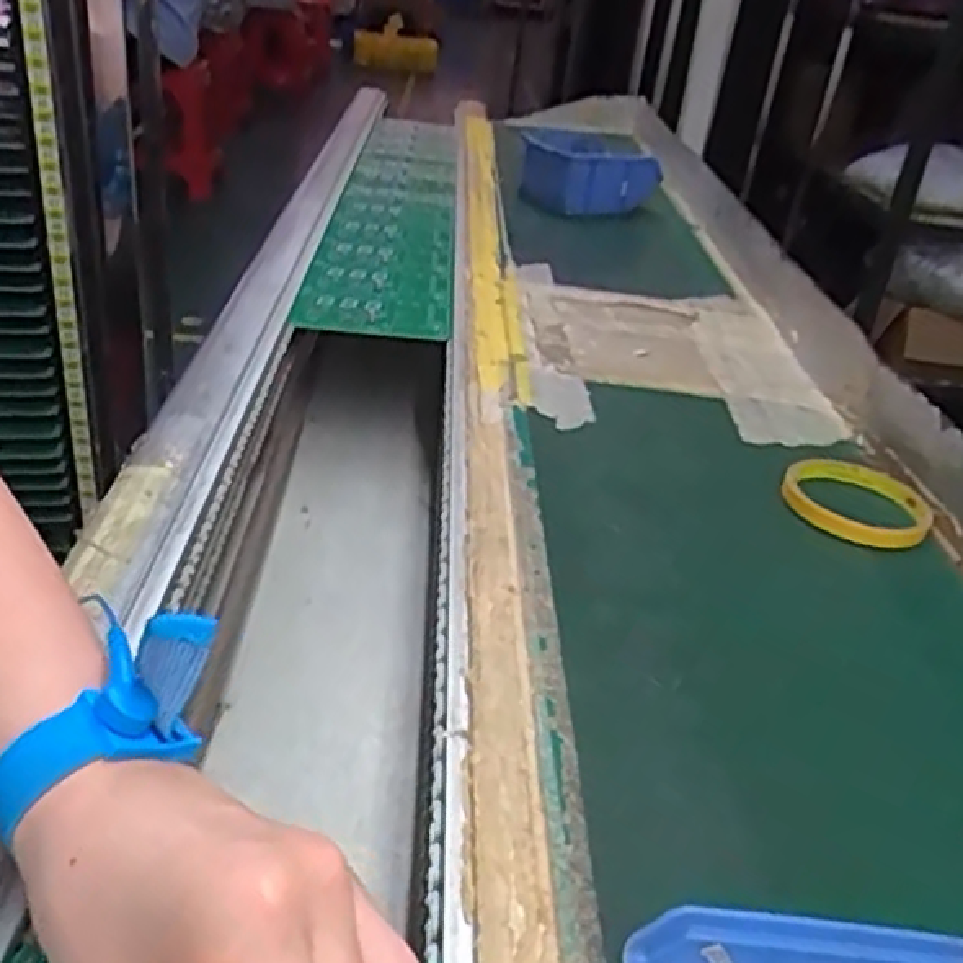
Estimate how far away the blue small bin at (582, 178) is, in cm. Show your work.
Edge pixels: (521, 172), (661, 177)
Physical size ≈ 18.1 cm
Apparent size = √((661 − 521)² + (177 − 172)²) = 140 px
Focal length ≈ 980 px
Distance from the camera = focal length × physical size ÷ apparent size = 980 × 18.1 ÷ 140 = 126.7 cm
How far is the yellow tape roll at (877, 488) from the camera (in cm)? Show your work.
Edge pixels: (782, 479), (931, 528)
Physical size ≈ 9.5 cm
Apparent size = √((931 − 782)² + (528 − 479)²) = 157 px
Distance from the camera = focal length × physical size ÷ apparent size = 980 × 9.5 ÷ 157 = 59.3 cm
